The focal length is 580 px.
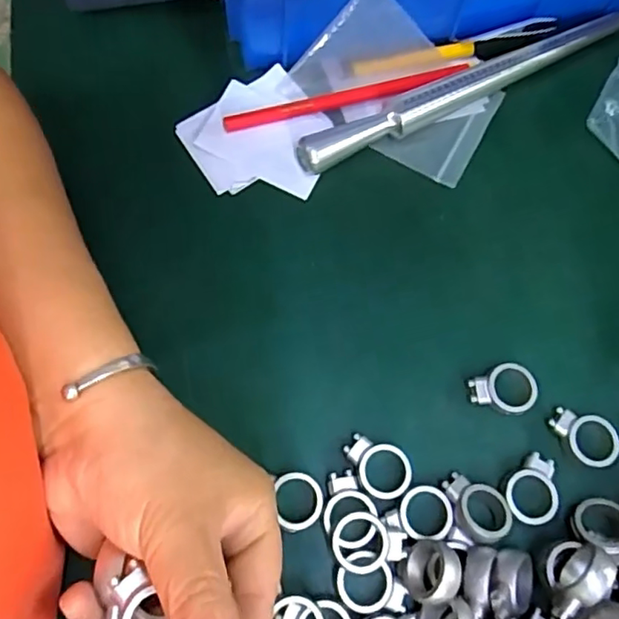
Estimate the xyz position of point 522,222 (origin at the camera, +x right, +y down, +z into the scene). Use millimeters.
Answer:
(125, -51, 342)

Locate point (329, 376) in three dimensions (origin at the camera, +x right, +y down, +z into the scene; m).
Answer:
(0.011, 0.035, 0.302)

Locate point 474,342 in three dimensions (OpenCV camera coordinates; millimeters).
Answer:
(89, 18, 312)

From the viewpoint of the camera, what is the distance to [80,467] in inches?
8.01

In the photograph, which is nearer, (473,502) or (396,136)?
(473,502)

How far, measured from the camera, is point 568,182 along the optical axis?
0.351 metres

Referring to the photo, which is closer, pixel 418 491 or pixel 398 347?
pixel 418 491

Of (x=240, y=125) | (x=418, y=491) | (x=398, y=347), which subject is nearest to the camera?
(x=418, y=491)

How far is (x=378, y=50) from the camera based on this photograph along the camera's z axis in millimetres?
350

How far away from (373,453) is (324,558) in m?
0.053

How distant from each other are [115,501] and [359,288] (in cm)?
17.1

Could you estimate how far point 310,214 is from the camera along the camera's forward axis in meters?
0.334

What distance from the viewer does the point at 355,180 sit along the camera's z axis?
34.1cm

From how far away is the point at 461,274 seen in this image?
0.326 m

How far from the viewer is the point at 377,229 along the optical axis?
0.327 meters

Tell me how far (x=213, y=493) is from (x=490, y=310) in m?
0.190

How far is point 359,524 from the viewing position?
27.5 cm

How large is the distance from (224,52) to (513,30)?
181 mm

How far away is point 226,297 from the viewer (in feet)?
1.034

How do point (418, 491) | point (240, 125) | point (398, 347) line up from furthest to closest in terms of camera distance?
1. point (240, 125)
2. point (398, 347)
3. point (418, 491)

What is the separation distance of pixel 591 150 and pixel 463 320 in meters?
0.141

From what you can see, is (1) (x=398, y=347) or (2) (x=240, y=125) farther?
(2) (x=240, y=125)
